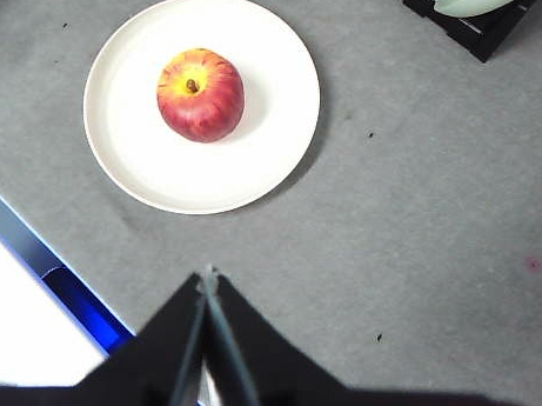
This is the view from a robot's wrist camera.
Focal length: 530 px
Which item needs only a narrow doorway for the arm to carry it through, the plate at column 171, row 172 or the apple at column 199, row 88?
the apple
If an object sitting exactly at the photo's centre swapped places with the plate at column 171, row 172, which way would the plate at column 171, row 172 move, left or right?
right
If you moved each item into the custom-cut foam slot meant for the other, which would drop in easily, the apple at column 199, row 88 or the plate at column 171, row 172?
the apple
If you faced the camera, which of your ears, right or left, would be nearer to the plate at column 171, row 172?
right
